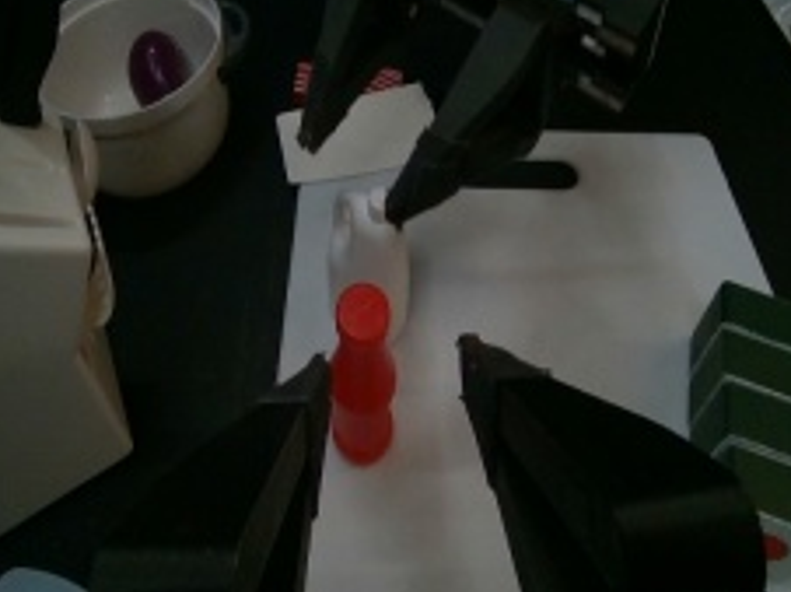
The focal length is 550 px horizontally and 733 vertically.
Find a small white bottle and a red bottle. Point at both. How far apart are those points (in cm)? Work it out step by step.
Small white bottle: at (365, 246), depth ~ 26.5 cm
Red bottle: at (365, 380), depth ~ 23.6 cm
Difference in the image plane ~ 4.4 cm
Depth difference = 26.5 - 23.6 = 2.9 cm
Total distance = sqrt(difference in the image plane**2 + depth difference**2) = sqrt(4.4**2 + 2.9**2) = 5.3 cm
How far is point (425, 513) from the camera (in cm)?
26.6
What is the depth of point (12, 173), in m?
0.202
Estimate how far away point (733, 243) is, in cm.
34.4
